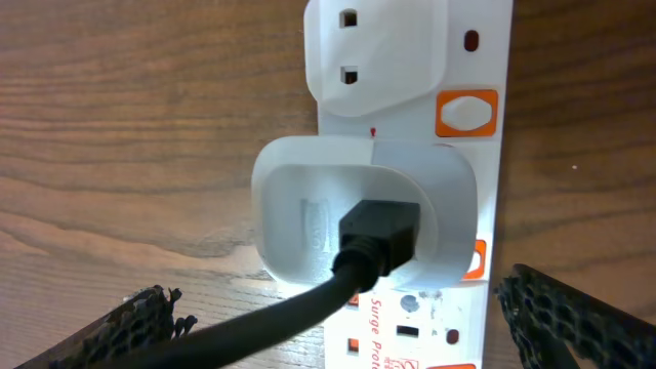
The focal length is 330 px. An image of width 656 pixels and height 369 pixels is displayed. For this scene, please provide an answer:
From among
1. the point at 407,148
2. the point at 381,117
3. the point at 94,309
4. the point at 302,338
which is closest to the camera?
the point at 407,148

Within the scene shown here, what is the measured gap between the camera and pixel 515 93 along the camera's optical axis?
131 millimetres

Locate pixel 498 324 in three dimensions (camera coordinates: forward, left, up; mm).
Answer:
(86, -45, -37)

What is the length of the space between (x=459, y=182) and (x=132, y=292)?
20.7 cm

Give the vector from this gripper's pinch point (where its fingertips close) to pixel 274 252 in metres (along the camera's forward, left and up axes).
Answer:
(0.013, 0.016, 0.012)

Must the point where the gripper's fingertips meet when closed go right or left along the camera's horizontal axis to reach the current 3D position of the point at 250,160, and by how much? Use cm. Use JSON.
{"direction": "left", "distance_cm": 3.7}

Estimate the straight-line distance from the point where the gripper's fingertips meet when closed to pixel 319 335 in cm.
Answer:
9.5

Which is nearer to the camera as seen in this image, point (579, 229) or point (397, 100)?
point (397, 100)

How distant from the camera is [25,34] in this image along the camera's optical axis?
0.187 meters

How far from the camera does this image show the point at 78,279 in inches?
8.55

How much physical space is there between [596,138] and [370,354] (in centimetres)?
12.5

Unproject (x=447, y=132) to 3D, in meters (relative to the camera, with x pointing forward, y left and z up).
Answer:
(0.116, -0.043, 0.018)

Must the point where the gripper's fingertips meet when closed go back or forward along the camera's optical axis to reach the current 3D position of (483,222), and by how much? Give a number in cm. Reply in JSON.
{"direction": "forward", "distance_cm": 3.0}

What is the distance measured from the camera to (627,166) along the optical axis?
0.417ft

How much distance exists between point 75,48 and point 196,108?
8.1 centimetres

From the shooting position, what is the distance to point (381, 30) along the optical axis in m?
0.110

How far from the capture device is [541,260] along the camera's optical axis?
14.2cm

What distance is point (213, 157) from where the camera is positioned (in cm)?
17.2

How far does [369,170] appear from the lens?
0.299ft

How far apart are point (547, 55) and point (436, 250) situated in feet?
0.306

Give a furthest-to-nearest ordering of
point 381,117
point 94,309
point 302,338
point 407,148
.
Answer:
point 94,309
point 302,338
point 381,117
point 407,148

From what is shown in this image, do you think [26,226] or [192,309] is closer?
[192,309]

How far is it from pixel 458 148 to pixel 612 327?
69mm

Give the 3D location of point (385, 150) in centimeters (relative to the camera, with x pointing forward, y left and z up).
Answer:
(9.5, -1.7, 0.9)

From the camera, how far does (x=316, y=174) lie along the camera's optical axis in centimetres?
9.6

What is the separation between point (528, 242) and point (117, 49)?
0.726 feet

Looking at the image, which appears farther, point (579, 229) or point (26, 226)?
point (26, 226)
